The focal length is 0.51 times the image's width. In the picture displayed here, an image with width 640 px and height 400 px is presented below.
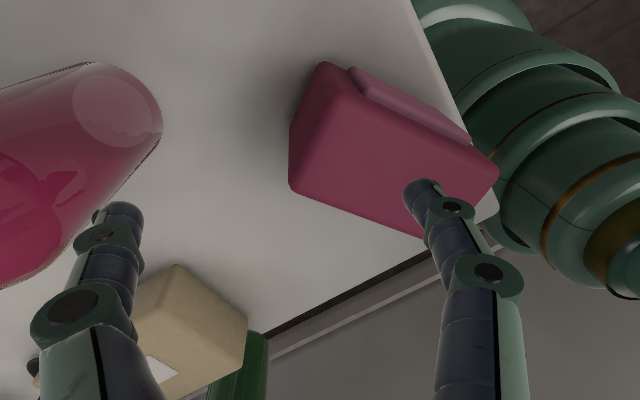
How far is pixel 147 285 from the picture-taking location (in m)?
0.260

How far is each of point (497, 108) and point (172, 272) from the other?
436mm

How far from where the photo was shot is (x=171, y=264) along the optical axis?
10.48 inches

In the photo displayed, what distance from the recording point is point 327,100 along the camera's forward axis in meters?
0.131

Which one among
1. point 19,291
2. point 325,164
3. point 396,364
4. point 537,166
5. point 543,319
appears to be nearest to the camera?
point 325,164

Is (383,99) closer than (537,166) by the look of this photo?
Yes

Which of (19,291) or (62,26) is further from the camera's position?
(19,291)

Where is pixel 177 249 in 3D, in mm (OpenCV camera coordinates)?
(-111, 39, 259)

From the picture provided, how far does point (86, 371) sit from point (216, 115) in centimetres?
18.1

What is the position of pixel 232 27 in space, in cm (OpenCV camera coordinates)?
(-4.8, -9.4, 18.2)

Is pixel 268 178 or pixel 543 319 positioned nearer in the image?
pixel 268 178

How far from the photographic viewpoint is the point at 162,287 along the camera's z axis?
0.241m

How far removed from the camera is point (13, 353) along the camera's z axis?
308mm

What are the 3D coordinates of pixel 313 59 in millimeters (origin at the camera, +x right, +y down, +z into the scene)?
(-4, -82, 193)

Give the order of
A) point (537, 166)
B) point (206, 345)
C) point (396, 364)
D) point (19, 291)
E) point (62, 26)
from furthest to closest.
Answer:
point (396, 364) > point (537, 166) > point (19, 291) > point (206, 345) > point (62, 26)

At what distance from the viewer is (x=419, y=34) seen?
0.627 ft

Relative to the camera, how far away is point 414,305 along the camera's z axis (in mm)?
1213

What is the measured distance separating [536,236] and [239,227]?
34.4cm

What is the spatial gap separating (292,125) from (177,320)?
6.21 inches

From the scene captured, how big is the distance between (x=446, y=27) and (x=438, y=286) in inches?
34.80

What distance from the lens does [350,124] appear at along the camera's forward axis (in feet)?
0.435

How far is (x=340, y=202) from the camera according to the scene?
0.498 ft

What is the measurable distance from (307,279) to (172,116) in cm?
16.6
